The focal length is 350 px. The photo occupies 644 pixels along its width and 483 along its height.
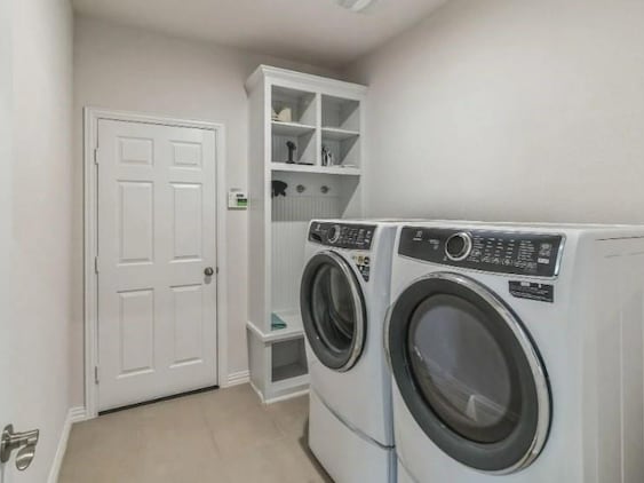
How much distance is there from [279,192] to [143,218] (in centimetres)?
102

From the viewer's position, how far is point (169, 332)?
8.47 ft

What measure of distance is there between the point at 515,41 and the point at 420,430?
6.26 feet

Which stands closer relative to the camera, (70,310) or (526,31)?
(526,31)

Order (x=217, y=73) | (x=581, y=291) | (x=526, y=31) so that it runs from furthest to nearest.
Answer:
(x=217, y=73), (x=526, y=31), (x=581, y=291)

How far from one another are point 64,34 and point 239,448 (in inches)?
102

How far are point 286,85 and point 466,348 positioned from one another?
217cm

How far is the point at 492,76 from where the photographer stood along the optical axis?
1971 millimetres

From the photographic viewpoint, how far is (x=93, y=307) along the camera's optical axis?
2336mm

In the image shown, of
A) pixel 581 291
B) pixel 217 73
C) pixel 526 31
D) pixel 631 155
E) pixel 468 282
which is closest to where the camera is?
pixel 581 291

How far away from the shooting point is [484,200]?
6.68ft

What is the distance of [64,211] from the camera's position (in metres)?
2.00

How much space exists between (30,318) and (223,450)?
1279 mm

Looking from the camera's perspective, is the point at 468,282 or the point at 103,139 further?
the point at 103,139

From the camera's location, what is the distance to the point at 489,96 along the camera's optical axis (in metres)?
1.99

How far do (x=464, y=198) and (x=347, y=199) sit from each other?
1.17m

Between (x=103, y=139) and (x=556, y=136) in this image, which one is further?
(x=103, y=139)

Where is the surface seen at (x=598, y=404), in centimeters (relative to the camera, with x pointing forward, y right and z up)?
(91, 69, -41)

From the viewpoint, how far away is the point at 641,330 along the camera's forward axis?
41.3 inches

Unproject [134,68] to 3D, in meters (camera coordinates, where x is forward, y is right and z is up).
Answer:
(2.42, -1.31, 1.20)

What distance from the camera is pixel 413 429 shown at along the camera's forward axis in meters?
1.30

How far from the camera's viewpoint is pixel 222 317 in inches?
108

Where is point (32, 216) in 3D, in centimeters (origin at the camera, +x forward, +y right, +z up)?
(135, -113, 10)
